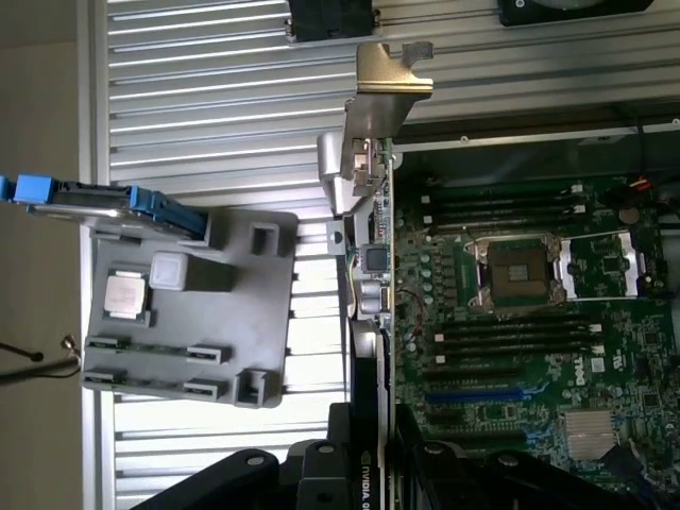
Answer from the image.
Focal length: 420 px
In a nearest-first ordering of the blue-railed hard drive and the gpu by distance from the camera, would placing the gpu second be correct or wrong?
wrong

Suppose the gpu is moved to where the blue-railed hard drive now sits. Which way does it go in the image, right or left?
left

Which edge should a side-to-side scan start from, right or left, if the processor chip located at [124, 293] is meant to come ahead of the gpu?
left

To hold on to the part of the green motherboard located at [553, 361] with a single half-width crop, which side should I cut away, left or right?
left

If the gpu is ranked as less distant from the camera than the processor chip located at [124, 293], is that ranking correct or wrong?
correct

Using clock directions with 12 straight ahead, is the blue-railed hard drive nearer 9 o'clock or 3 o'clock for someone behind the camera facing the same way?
9 o'clock

